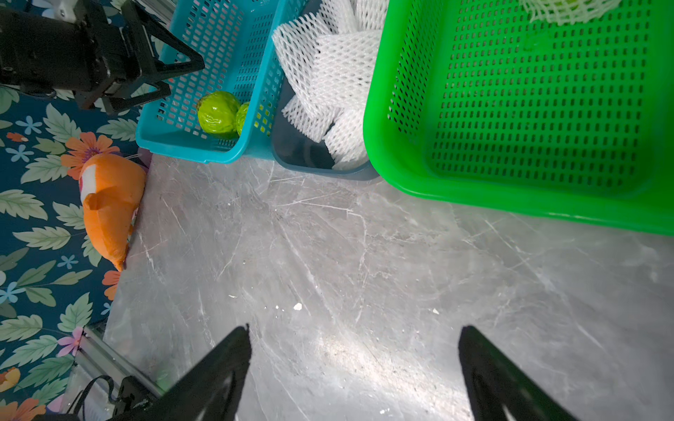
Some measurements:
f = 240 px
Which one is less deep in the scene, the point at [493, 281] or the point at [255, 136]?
the point at [493, 281]
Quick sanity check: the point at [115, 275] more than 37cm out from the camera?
yep
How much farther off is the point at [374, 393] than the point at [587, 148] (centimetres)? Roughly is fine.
4cm
